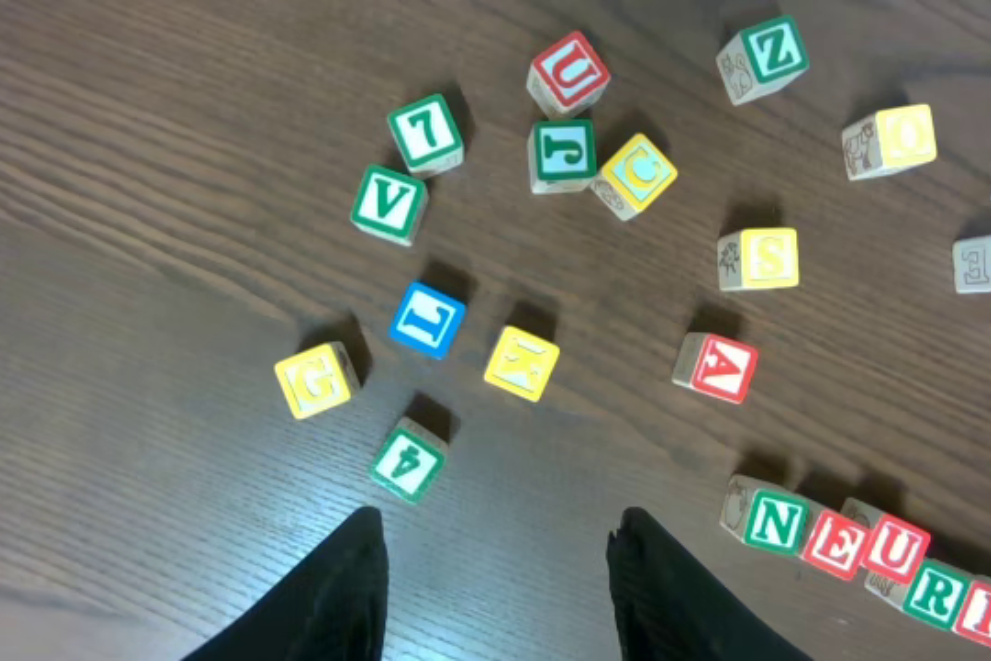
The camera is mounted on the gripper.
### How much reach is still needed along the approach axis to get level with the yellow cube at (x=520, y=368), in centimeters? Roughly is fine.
Approximately 19 centimeters.

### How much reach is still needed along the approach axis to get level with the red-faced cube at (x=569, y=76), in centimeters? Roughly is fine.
Approximately 25 centimeters.

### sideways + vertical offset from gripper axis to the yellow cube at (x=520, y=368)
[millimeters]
The sideways and vertical offset from the gripper's axis to the yellow cube at (x=520, y=368) is 13 millimeters to the right and 76 millimeters down.

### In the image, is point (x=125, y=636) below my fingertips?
Yes.

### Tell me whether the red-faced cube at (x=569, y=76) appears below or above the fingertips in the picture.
The red-faced cube at (x=569, y=76) appears above the fingertips in the picture.

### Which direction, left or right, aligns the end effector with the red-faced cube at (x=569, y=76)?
My answer: right.

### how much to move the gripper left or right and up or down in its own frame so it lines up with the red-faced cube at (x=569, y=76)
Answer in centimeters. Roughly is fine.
It's 4 centimeters to the right and 6 centimeters up in the gripper's frame.

